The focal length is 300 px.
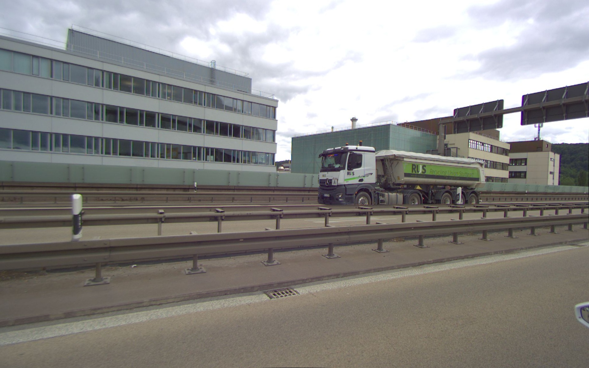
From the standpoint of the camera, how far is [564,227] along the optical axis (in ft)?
36.5

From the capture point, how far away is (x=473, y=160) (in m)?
19.5

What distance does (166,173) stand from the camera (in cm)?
1884

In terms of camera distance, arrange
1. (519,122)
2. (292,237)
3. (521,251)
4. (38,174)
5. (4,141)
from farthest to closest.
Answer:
(4,141) → (519,122) → (38,174) → (521,251) → (292,237)

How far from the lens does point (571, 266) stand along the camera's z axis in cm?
597

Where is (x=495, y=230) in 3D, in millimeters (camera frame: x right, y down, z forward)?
(6438, 1380, 9764)

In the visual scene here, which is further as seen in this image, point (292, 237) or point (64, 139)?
point (64, 139)

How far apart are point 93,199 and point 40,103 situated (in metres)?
26.8

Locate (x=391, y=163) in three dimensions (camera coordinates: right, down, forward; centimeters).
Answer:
(584, -131, 1853)

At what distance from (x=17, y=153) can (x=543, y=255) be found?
4084cm

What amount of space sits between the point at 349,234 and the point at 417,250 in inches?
76.0

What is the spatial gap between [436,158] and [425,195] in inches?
85.9

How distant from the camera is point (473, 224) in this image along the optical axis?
7.83 metres

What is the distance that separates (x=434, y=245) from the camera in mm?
7184

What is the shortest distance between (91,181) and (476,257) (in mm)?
18749

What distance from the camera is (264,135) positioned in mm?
48625

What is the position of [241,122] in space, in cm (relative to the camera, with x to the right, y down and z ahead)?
(-836, -926, 4579)

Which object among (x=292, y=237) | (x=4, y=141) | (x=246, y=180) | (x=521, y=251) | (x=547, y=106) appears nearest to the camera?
(x=292, y=237)

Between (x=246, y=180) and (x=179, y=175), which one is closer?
(x=179, y=175)

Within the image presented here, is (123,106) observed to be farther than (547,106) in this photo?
Yes

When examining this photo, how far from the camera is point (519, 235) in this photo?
911cm

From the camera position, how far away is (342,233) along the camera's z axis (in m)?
5.85

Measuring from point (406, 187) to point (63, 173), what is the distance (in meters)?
19.4
